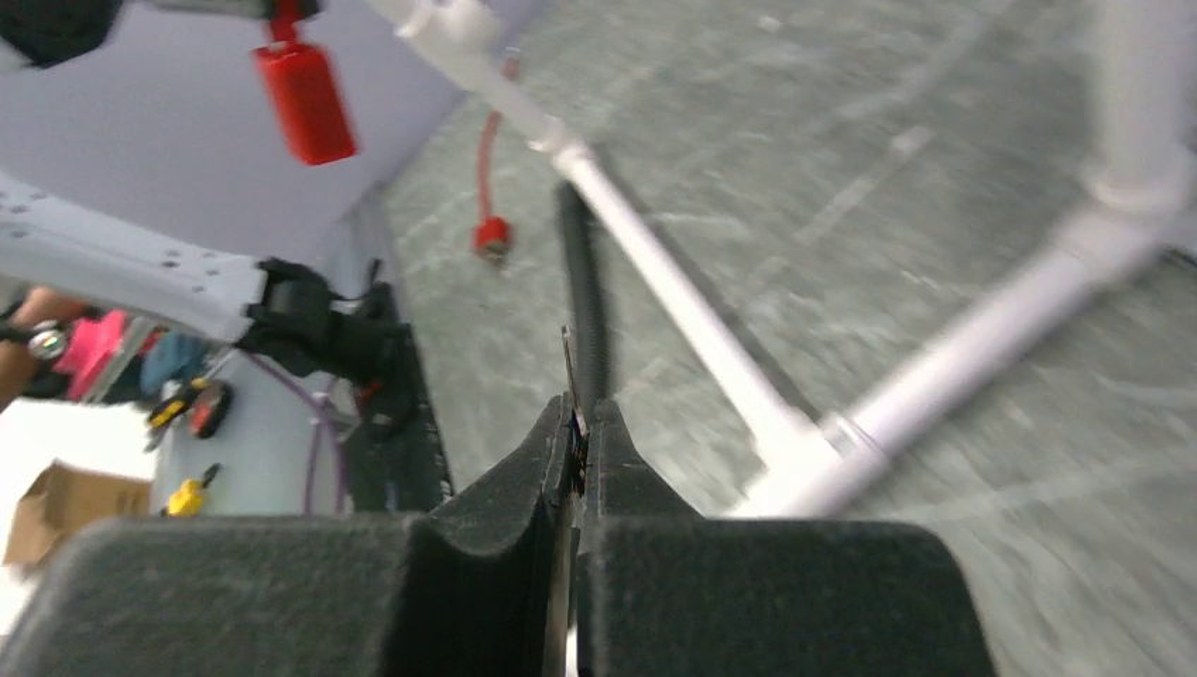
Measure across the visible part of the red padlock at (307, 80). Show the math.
Real size ~ 1.9 cm
Opposite edges: (269, 95), (332, 71)
Apparent size = sqrt((332 - 269)**2 + (95 - 71)**2) = 67 px
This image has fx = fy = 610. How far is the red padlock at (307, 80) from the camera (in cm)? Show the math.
Depth = focal length * real size / apparent size = 610 * 1.9 / 67 = 17.3 cm
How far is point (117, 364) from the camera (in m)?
1.24
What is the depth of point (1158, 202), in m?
0.24
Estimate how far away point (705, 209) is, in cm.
45.2
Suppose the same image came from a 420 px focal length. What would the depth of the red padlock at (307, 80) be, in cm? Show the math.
Depth = focal length * real size / apparent size = 420 * 1.9 / 67 = 11.9 cm
